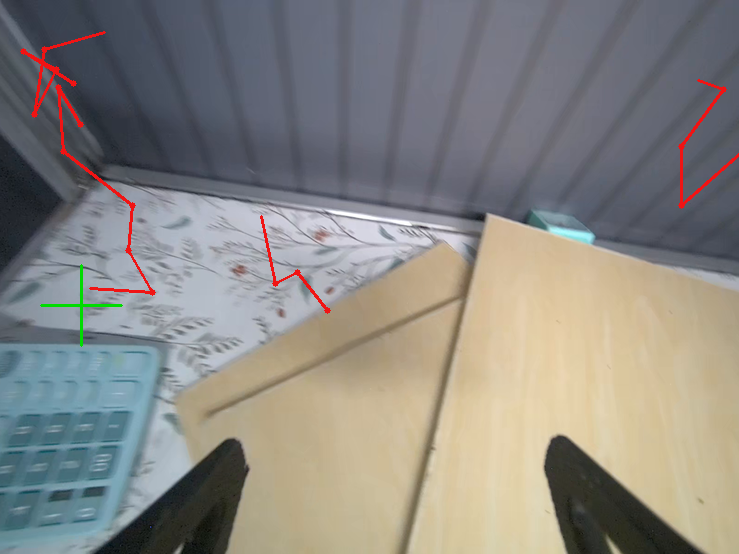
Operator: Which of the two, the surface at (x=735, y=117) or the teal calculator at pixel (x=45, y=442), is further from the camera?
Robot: The surface at (x=735, y=117).
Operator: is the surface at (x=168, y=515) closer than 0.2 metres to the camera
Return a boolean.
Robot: True
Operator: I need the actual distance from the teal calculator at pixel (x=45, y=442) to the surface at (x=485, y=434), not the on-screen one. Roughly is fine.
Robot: 0.31 metres.
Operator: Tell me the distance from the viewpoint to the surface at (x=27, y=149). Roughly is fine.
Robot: 0.35 metres.
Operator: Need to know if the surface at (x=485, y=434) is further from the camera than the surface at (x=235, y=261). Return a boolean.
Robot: False
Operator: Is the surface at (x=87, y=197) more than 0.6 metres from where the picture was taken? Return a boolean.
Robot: False
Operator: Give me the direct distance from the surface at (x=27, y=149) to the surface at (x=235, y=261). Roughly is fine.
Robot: 0.25 metres.
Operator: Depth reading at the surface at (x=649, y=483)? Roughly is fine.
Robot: 0.20 metres.
